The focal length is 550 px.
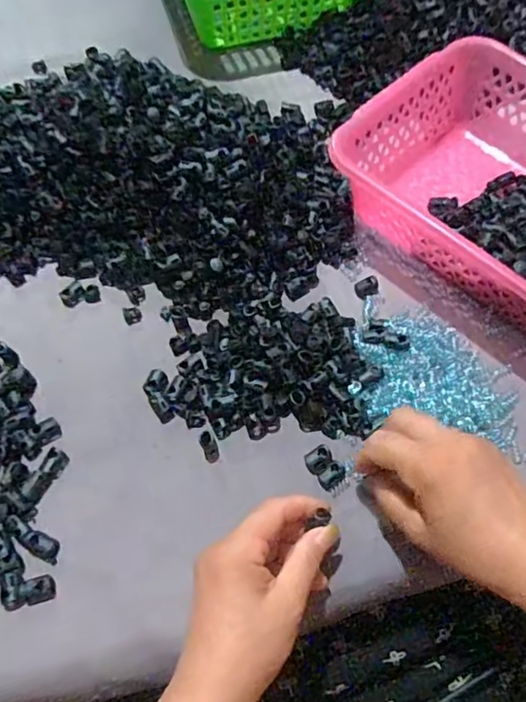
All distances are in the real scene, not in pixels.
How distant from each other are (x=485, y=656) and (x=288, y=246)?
14.66 inches

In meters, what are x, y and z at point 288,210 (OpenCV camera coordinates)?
(0.025, -0.118, 0.493)

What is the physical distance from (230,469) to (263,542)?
0.098 meters

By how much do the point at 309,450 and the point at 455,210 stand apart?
264 millimetres

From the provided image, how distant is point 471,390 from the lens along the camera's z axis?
41.7 centimetres

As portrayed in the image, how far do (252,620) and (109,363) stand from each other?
24.4cm

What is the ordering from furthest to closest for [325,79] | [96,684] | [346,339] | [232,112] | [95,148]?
[325,79]
[232,112]
[95,148]
[346,339]
[96,684]

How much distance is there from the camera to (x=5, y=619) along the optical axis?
0.363 m

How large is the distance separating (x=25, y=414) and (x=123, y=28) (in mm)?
487

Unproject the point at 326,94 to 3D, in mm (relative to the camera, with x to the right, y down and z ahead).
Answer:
(70, -265, 609)

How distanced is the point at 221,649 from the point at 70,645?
13.3 centimetres

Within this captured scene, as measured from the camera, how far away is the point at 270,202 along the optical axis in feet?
1.603

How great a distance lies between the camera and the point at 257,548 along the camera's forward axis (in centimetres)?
30.9

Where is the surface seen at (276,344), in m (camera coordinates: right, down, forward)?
(0.012, -0.003, 0.426)

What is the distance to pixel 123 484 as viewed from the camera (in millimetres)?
406

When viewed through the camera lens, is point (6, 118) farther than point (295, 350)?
Yes

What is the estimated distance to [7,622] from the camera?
0.362 m

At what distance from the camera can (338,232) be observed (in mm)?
500

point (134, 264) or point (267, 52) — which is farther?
point (267, 52)

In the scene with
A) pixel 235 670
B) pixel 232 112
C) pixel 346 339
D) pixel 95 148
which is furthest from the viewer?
pixel 232 112

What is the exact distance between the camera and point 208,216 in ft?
1.565

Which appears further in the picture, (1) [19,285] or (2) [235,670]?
(1) [19,285]

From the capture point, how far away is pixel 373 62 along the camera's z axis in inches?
23.50
